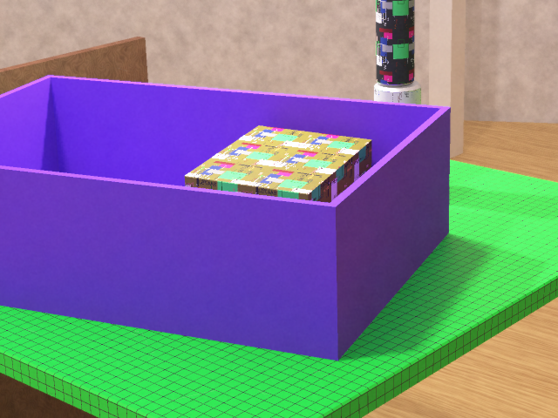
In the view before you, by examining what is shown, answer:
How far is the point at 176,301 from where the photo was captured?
55.20 inches

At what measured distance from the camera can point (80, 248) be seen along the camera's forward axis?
1432 millimetres

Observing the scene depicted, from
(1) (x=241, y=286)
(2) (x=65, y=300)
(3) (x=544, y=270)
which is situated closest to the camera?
(1) (x=241, y=286)

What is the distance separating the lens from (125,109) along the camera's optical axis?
5.958 ft

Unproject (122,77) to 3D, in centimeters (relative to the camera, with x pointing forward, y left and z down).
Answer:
(237.5, 28.8, -24.2)

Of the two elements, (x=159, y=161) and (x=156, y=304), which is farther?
(x=159, y=161)

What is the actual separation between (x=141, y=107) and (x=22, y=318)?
17.26 inches

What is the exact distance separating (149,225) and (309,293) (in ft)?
0.63

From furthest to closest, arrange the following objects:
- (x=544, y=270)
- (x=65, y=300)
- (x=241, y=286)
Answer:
(x=544, y=270) > (x=65, y=300) > (x=241, y=286)

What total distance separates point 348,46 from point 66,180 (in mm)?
3754

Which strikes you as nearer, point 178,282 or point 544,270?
point 178,282

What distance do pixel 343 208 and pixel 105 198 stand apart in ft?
0.88

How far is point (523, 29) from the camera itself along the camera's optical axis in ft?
16.08

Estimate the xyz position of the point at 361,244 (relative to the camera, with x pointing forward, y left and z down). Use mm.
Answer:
(1370, -88, 38)

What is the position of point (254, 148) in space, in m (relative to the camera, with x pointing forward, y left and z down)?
(1.627, 0.031, -0.076)

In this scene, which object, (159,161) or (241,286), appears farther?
(159,161)

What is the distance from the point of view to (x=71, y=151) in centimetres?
187.6

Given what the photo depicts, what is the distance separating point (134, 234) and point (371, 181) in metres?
0.26

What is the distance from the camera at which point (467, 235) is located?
1.68m

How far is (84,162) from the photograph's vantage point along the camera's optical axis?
1.87 m

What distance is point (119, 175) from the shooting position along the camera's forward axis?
185.6cm

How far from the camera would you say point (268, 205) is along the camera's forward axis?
4.320ft

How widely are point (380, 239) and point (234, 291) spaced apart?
0.589ft
